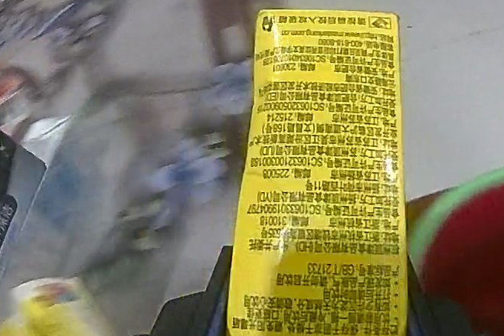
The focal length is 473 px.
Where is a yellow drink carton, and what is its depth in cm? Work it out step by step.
Position in the image: (319, 282)
Edges: (226, 283), (407, 288)
Size in pixels = √((407 - 226)² + (288 - 283)²) = 181 px
Actual size ≈ 3.6 cm
Distance from the camera = focal length × actual size / size in pixels = 473 × 3.6 / 181 = 9.4 cm
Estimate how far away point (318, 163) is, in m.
0.100
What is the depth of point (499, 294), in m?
0.430
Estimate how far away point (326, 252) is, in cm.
9.3
